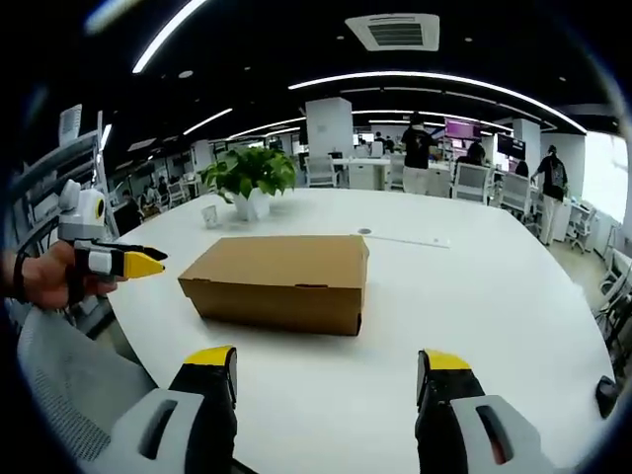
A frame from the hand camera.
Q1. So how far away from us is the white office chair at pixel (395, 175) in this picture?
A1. Approximately 290.6 cm.

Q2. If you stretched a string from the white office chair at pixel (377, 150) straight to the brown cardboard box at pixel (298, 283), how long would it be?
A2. Approximately 570.3 cm.

